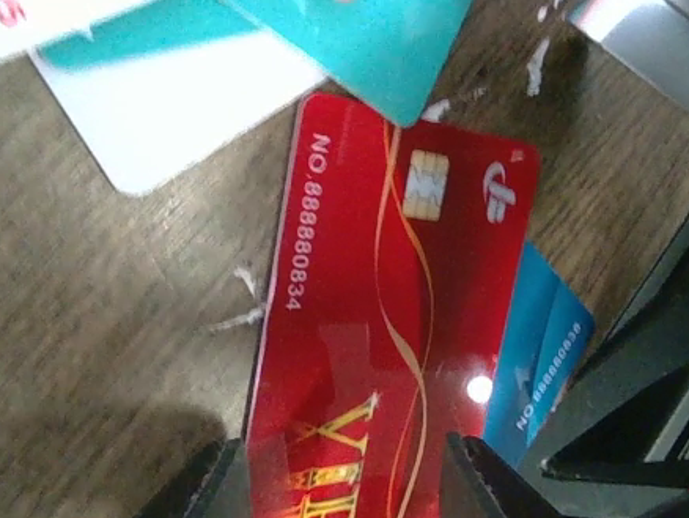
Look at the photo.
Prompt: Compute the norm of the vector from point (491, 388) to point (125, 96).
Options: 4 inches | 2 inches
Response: 4 inches

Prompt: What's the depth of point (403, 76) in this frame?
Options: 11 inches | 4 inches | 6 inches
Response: 4 inches

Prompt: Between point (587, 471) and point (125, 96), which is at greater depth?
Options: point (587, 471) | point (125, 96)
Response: point (587, 471)

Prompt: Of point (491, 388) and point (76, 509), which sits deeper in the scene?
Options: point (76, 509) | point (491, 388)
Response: point (491, 388)

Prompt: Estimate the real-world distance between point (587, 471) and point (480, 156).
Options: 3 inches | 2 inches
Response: 3 inches

